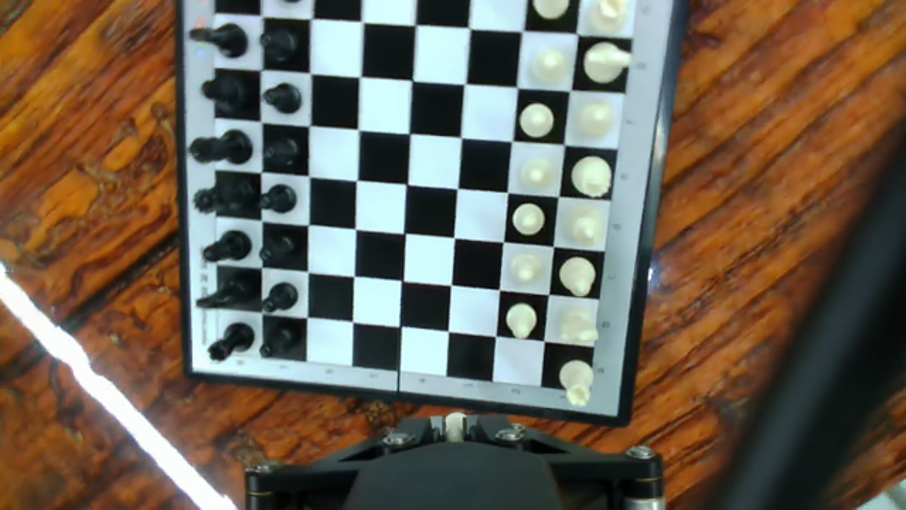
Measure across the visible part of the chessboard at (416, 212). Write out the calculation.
Actual size ≈ 22.0 cm
Edges: (181, 212), (656, 212)
Size in pixels = 656 - 181 = 475 px
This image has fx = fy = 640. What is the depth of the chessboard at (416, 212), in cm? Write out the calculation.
Distance from the camera = focal length * actual size / size in pixels = 640 * 22.0 / 475 = 29.6 cm
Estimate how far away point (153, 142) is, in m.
0.317
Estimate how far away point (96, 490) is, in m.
0.365
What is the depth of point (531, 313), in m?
0.289
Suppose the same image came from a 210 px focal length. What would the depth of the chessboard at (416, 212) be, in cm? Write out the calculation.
Distance from the camera = focal length * actual size / size in pixels = 210 * 22.0 / 475 = 9.7 cm
